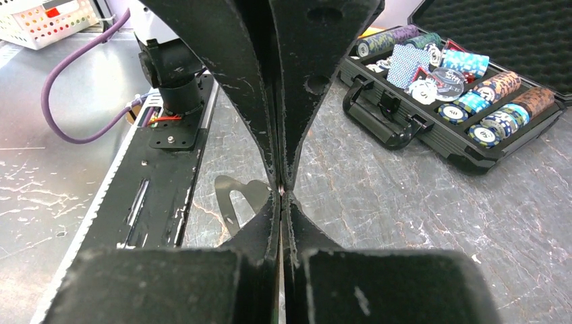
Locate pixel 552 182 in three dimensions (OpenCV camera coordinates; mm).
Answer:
(380, 28, 410)

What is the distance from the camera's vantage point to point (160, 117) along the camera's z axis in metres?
0.48

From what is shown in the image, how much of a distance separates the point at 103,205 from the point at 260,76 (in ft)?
1.26

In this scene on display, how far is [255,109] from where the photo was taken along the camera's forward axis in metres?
0.11

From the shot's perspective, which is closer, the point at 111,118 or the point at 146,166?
the point at 146,166

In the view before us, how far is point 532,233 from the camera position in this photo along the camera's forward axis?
0.36 metres

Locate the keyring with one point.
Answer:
(233, 192)

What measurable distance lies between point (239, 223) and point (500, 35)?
1.845ft

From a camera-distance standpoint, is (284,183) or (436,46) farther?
(436,46)

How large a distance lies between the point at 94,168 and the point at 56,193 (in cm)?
5.6

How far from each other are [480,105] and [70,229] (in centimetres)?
58.7

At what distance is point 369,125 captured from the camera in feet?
1.52

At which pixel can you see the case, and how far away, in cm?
(458, 135), 39.2 cm

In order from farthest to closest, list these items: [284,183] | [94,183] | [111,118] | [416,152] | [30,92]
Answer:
[30,92] → [111,118] → [416,152] → [94,183] → [284,183]

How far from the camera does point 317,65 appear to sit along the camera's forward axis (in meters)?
0.08

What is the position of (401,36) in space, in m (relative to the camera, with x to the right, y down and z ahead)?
(0.224, -0.242, 0.557)

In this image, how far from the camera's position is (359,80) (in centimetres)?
48.8

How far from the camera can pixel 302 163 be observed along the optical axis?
1.428 feet

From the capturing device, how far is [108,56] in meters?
0.64
